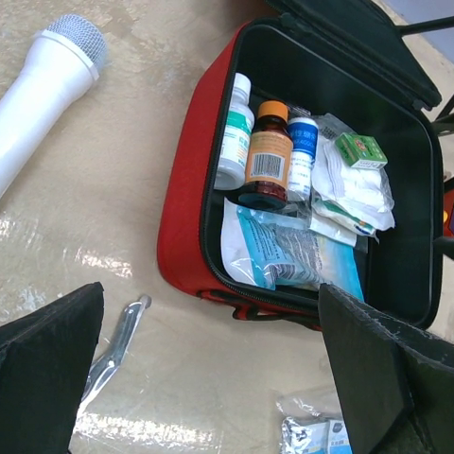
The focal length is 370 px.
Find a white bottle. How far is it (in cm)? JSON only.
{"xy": [239, 120], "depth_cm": 30.5}
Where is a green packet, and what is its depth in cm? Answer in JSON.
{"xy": [361, 151], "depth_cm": 37.0}
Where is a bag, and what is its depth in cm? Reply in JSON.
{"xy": [332, 56], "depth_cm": 32.8}
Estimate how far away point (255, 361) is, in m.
0.335
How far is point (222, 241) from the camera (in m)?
0.305
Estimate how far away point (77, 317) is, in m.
0.120
